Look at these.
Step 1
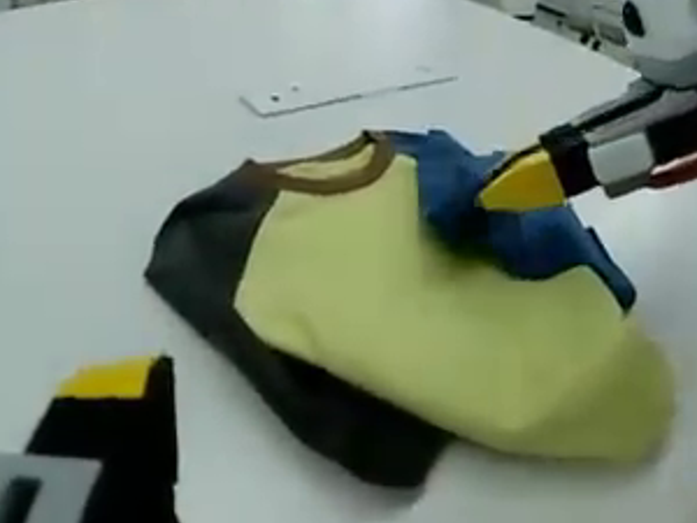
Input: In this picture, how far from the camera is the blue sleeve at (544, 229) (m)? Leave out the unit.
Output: 0.306
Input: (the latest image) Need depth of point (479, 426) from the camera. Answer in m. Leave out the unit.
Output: 0.214
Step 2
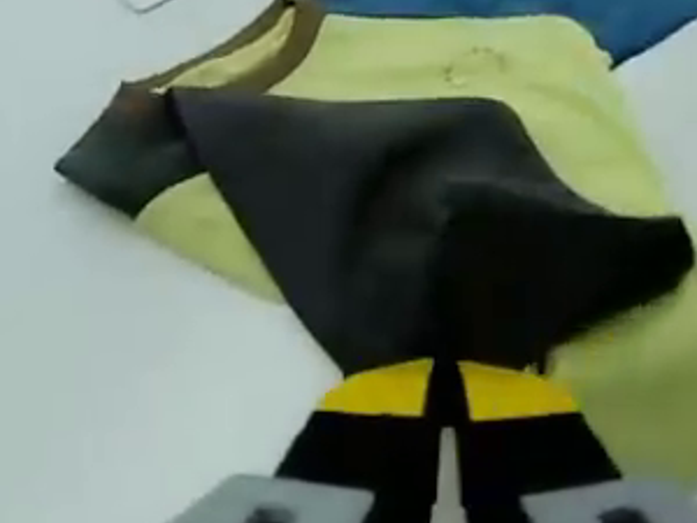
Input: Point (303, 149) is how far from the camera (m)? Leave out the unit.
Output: 0.198
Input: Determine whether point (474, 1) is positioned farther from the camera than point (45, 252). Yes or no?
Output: Yes
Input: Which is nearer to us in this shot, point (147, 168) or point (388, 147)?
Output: point (388, 147)
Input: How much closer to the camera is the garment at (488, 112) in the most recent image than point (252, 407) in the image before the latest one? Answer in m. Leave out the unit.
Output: 0.054
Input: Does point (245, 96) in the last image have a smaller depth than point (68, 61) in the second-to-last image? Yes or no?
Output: Yes
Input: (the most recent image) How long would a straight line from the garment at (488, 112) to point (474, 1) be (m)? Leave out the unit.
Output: 0.145
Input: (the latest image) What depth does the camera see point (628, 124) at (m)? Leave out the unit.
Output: 0.197
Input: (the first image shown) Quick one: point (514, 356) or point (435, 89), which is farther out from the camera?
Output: point (435, 89)
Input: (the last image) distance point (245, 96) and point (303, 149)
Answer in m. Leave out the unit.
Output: 0.052
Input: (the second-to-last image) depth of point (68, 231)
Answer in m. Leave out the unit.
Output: 0.318
